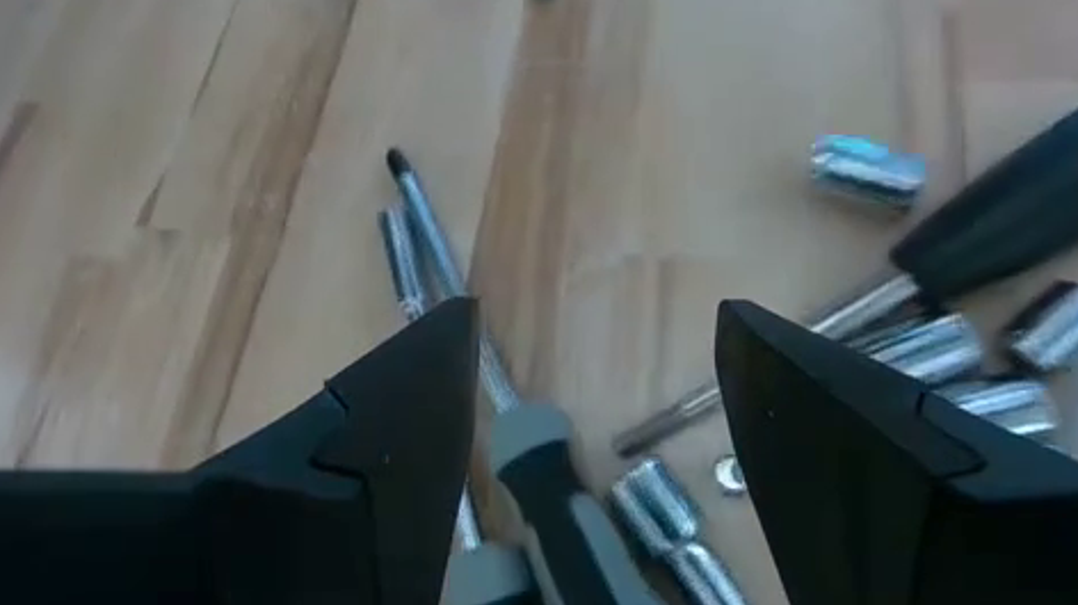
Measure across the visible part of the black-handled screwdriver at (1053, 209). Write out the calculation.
Physical span ≈ 2.5 cm
Edge pixels: (1018, 149), (1074, 246)
Span in pixels = √((1074 - 1018)² + (246 - 149)²) = 112 px
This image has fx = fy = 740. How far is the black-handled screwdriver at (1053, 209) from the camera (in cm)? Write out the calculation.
Distance from the camera = focal length · physical span / span in pixels = 740 · 2.5 / 112 = 16.5 cm
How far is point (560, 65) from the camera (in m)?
0.244
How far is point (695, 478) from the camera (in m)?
0.181
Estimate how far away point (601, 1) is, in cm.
25.0
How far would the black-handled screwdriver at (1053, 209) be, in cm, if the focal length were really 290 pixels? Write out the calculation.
Distance from the camera = focal length · physical span / span in pixels = 290 · 2.5 / 112 = 6.5 cm
